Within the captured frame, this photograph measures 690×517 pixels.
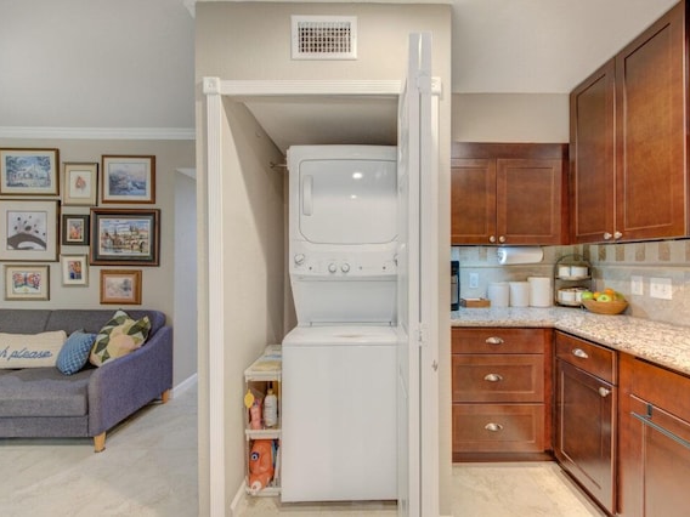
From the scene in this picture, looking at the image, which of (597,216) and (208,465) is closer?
(208,465)

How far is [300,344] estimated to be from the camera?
1819mm

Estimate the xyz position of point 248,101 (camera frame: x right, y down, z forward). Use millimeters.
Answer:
(-441, -724, 1701)

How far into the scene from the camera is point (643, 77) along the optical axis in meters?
1.73

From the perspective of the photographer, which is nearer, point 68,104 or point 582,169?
point 582,169

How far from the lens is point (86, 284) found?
11.2ft

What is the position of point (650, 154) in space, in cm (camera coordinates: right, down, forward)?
(146, -50, 168)

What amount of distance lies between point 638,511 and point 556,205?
1728mm

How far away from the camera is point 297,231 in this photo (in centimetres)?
206

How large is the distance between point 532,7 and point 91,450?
3.68 meters

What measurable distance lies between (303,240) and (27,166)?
3.05 meters

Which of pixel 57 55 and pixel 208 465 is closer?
pixel 208 465

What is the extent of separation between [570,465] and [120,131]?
422cm

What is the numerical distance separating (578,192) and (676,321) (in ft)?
2.96

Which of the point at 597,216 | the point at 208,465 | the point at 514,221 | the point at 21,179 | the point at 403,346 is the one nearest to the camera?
the point at 403,346

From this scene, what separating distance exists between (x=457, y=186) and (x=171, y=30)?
186 centimetres

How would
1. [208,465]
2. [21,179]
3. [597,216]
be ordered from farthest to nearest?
[21,179] → [597,216] → [208,465]

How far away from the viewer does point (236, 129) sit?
181cm

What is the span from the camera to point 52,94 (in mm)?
2655

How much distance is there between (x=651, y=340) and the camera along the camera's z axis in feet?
5.09

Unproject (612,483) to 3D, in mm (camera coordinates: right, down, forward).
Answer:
(1218, 1024, 1598)

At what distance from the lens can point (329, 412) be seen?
1814 millimetres

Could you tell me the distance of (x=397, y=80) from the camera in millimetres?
1596
